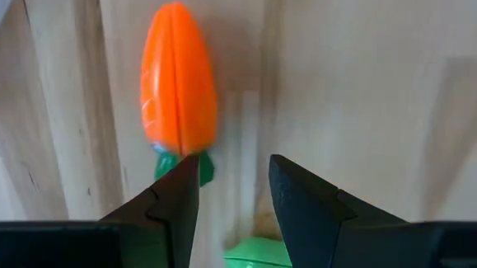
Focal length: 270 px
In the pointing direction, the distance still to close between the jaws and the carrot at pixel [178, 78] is 0.017 meters.
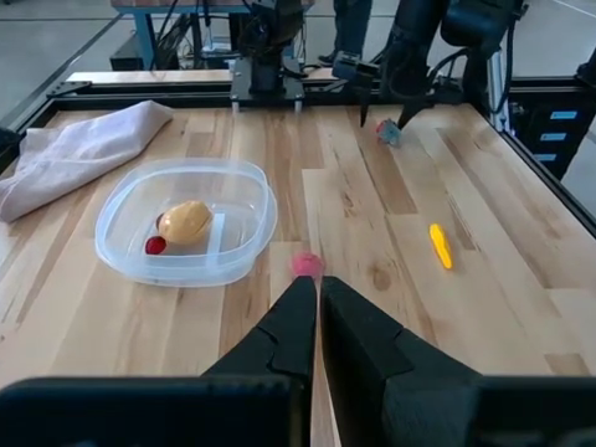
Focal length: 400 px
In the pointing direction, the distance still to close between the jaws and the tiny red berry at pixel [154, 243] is 0.291 meters.
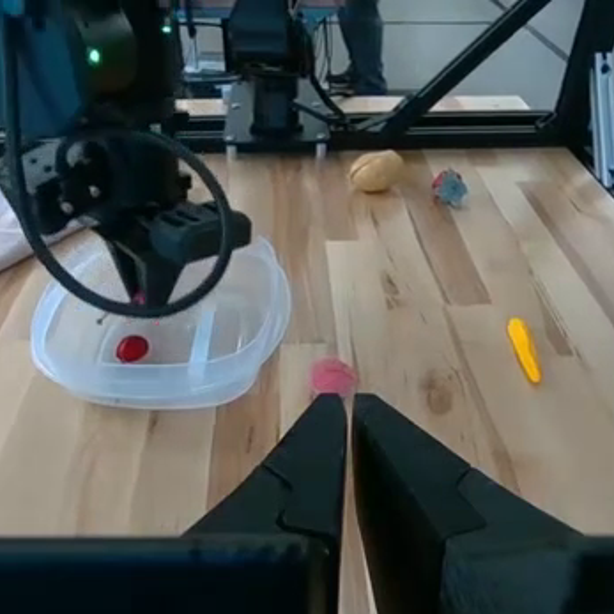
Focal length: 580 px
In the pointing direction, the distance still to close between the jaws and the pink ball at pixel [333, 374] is 0.276 meters.
